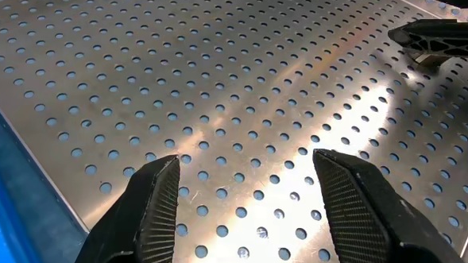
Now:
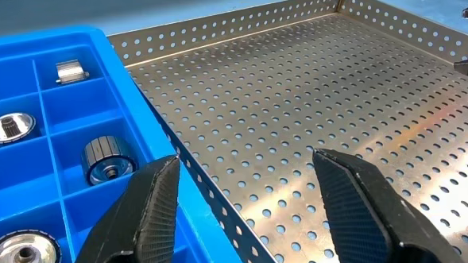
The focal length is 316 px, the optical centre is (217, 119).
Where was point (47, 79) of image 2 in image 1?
out of view
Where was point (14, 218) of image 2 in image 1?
out of view
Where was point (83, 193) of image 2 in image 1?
out of view
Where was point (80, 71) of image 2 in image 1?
out of view
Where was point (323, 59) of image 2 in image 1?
out of view
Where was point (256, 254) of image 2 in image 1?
hidden
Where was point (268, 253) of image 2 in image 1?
hidden
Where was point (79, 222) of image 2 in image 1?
out of view
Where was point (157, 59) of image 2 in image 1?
out of view
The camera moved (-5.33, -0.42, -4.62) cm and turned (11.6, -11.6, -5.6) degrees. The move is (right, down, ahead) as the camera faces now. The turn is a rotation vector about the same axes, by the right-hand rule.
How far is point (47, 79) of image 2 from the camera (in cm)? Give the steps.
Match in image 1: out of view, so can't triangulate
Depth: about 28.3 cm
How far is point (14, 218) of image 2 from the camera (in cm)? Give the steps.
Match in image 1: out of view, so can't triangulate
Depth: about 16.6 cm
